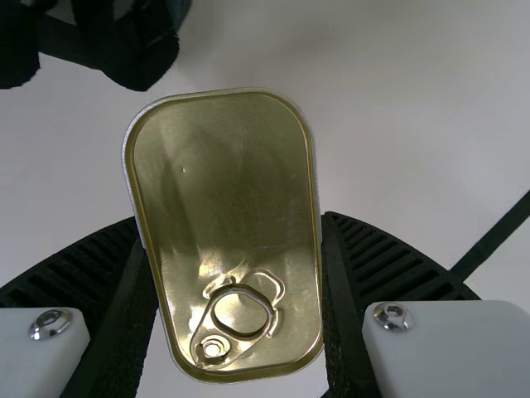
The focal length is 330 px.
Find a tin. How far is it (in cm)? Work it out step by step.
Position in the image: (224, 190)
Opposite edges: (210, 91), (243, 380)
Size in pixels = sqrt((243 - 210)^2 + (380 - 91)^2) = 291 px
True size: about 9.3 cm
Depth = focal length * true size / size in pixels = 330 * 9.3 / 291 = 10.5 cm
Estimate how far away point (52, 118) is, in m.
0.241
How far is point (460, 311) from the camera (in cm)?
6.3
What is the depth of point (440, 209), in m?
0.286
